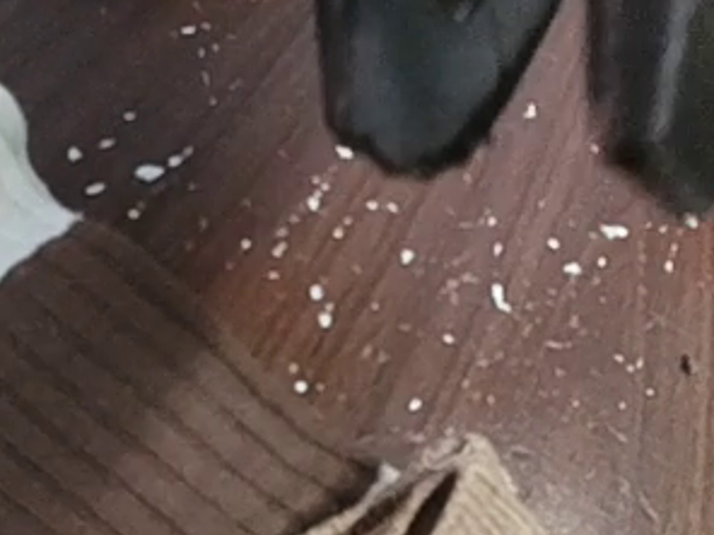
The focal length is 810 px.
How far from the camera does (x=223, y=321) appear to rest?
141mm

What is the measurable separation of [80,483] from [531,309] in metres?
0.099

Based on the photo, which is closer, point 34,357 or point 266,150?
point 34,357

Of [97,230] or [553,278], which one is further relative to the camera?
[553,278]

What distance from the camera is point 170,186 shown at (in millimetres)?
155

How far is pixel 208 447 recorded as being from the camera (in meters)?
0.118

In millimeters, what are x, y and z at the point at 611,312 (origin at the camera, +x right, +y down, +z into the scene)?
(58, 9, 177)

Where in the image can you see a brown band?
(13, 495)

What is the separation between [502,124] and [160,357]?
0.386ft

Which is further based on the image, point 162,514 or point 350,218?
point 350,218

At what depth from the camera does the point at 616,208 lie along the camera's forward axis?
201mm

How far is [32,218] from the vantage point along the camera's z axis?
5.20 inches

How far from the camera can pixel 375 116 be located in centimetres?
7.5

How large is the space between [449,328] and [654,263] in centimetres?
6.8

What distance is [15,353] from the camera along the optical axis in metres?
0.117

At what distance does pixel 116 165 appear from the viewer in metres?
0.154

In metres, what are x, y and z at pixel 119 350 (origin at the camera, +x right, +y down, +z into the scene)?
(-0.037, 0.013, 0.123)
